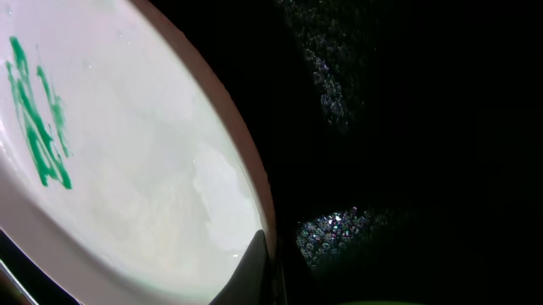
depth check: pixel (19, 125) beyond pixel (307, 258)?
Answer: Yes
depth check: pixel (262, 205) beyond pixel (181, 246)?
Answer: No
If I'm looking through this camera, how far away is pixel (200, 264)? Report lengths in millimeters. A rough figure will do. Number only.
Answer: 122
